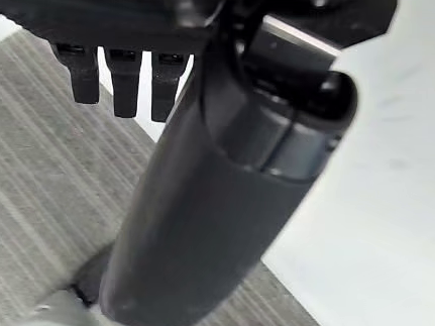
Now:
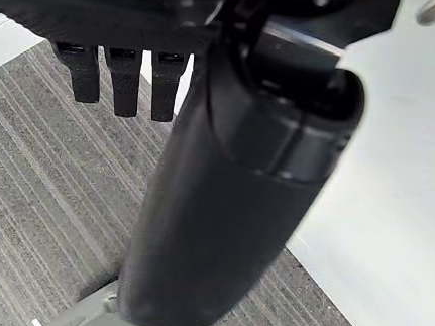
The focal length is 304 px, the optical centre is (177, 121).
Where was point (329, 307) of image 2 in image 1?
[285, 295]
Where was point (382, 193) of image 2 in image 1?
hidden
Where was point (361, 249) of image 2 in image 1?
[299, 242]
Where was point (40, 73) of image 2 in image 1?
out of view
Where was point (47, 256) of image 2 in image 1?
[2, 270]
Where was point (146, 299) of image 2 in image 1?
on the gripper
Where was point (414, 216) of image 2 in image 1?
[329, 212]
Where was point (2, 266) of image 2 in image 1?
out of view
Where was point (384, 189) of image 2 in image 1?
hidden
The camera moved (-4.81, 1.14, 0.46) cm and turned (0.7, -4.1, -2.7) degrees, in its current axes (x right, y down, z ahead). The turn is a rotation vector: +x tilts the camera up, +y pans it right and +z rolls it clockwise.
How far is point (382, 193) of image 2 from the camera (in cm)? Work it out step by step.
In image 1: hidden, so can't triangulate
Depth by eye ≈ 26.4 cm
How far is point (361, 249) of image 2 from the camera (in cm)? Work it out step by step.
In image 1: (299, 242)
Lens distortion: small
Corrected for the turn = (299, 242) rotated by (-0.7, 4.1, 2.7) degrees = (320, 257)
Shift in x = 320 - 361 = -41 px
Pixels from centre = 320 - 177 = 143 px
Depth = (focal length × move right - pixels from centre × move ahead) / shift = (304 × (-4.81) - 143 × 0.46) / (-41) = (-1462.24 - 65.78) / (-41) = -1528.02 / (-41) = 37.3 cm
